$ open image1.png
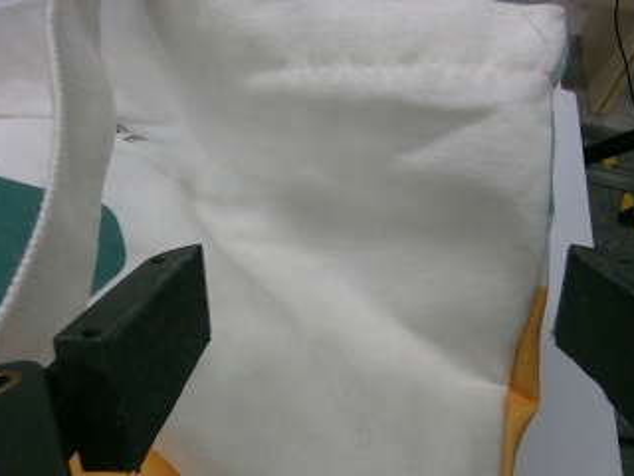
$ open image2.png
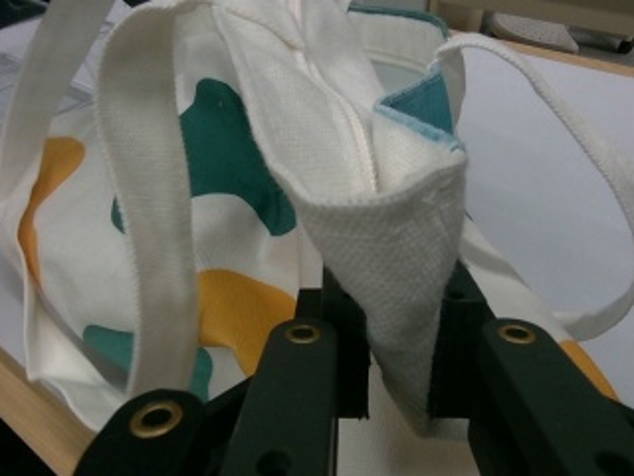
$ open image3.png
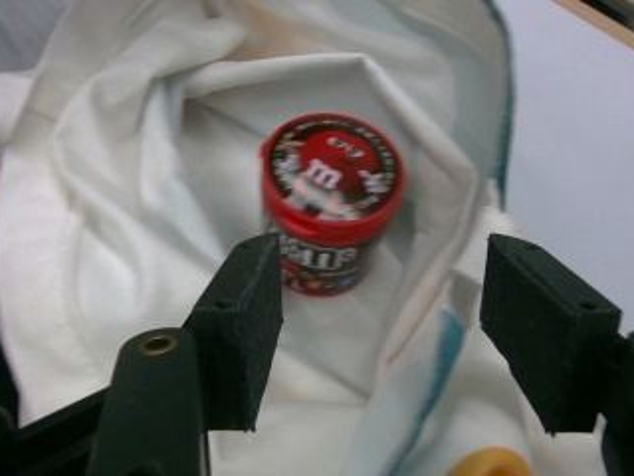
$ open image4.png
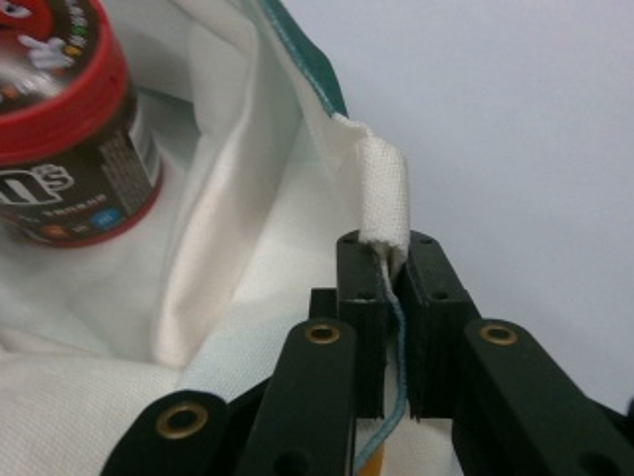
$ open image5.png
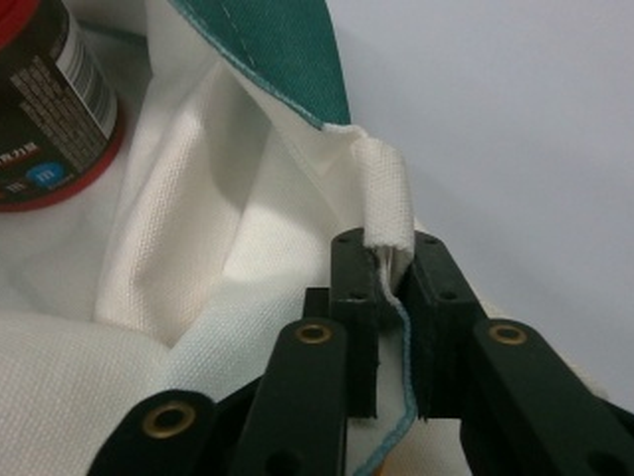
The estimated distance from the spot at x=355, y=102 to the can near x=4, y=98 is 0.11 m.
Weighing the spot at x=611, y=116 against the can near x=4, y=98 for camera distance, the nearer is the can near x=4, y=98.
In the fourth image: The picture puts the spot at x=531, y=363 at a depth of 0.06 m.
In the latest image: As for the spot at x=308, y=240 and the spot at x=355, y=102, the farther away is the spot at x=355, y=102.
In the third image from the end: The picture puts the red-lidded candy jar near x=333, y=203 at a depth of 0.18 m.
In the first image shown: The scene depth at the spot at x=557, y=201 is 0.28 m.
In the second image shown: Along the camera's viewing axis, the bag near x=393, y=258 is 0.07 m out.
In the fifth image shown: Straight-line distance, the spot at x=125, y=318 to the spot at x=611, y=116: 0.20 m.
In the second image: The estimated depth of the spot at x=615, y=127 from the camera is 0.34 m.
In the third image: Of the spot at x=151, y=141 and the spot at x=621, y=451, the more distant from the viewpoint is the spot at x=151, y=141.
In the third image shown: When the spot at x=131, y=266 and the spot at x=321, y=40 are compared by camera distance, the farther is the spot at x=321, y=40.
